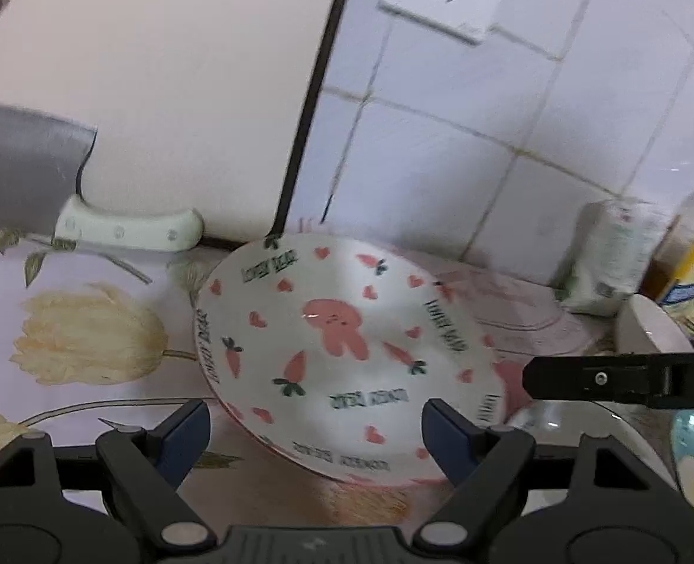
Input: Say which is nearer to the lens: the spot at column 216, row 231 or the spot at column 304, row 362.
Output: The spot at column 304, row 362
Input: Say which is nearer to the lens: the spot at column 383, row 334 or the spot at column 412, row 259.
Output: The spot at column 383, row 334
Input: Say which is nearer to the lens: the spot at column 133, row 395 or the spot at column 392, row 89.
Output: The spot at column 133, row 395
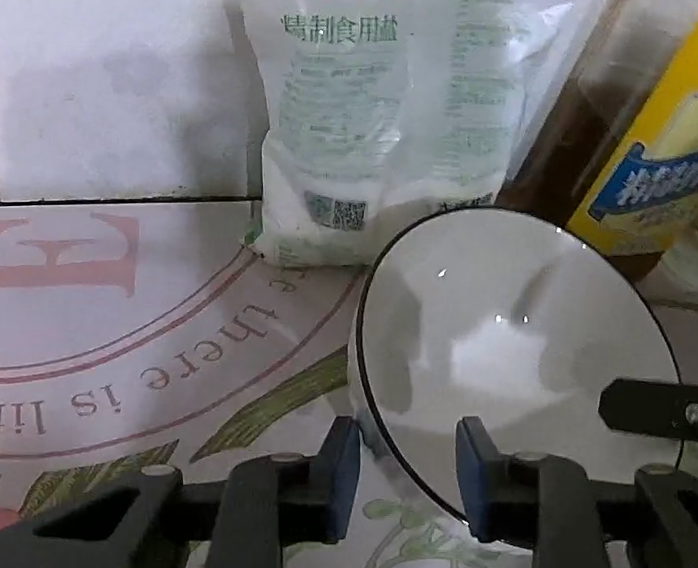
Input: Say which is nearer to the lens: the spot at column 121, row 184 or the spot at column 640, row 56.
Output: The spot at column 640, row 56
Input: Say which is nearer to the lens: the spot at column 376, row 487 or the spot at column 53, row 191.
Output: The spot at column 376, row 487
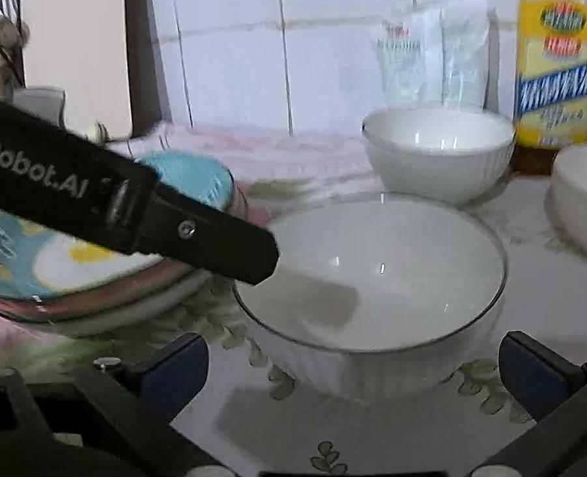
Input: Say which is nearer to the lens: the spot at column 386, row 329 or the spot at column 352, row 119.
Output: The spot at column 386, row 329
Input: Say which is nearer to the lens: the spot at column 205, row 475 or the spot at column 480, row 200.
Output: The spot at column 205, row 475
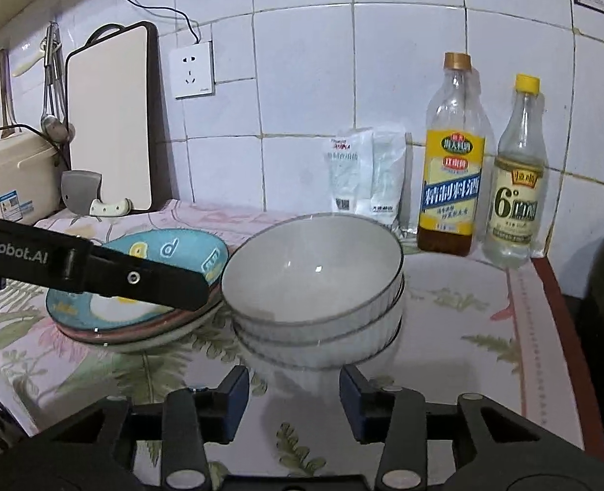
Input: Say which is nearer to the lens: the spot at column 202, row 7 or the spot at column 435, row 291.
Output: The spot at column 435, row 291
Input: Say which is nearer to the lens: the spot at column 577, row 336 or the spot at column 346, row 58.
Output: The spot at column 577, row 336
